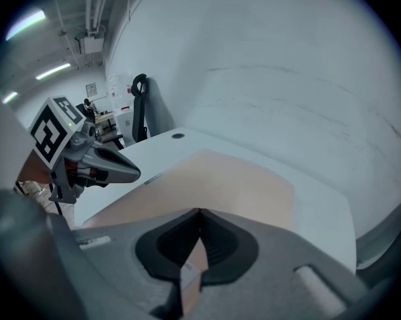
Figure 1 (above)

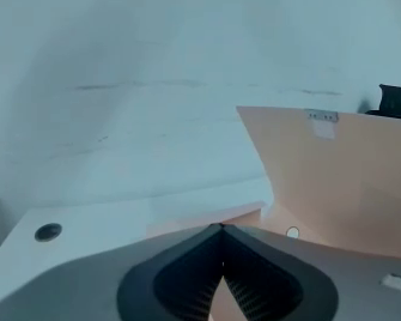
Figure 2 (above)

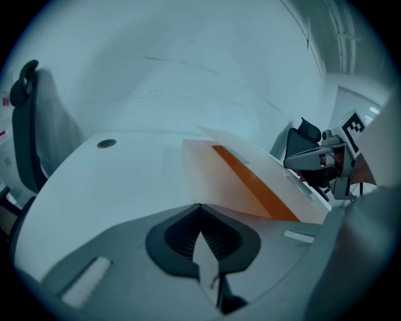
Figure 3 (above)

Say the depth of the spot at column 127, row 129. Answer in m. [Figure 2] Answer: 0.47 m from the camera.
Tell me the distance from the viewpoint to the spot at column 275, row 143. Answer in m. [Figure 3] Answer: It's 0.82 m away.
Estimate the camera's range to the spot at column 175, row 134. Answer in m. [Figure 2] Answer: The depth is 0.51 m.
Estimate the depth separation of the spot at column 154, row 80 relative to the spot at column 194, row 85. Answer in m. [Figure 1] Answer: Looks like 0.17 m.
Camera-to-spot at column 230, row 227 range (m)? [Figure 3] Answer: Depth: 0.06 m.
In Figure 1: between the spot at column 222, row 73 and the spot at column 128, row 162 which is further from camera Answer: The spot at column 222, row 73 is farther.
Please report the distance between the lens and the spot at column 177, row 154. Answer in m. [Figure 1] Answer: Roughly 0.38 m.
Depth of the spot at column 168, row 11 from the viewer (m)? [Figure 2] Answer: I'd say 0.39 m.
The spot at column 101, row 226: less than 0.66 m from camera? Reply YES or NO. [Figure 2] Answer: YES
